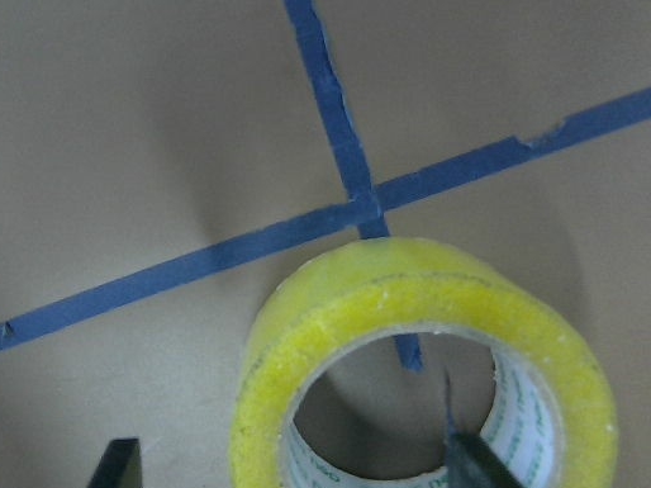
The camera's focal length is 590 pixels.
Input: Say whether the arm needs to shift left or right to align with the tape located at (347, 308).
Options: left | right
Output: right
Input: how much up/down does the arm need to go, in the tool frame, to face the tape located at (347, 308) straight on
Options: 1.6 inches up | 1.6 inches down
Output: 1.6 inches up
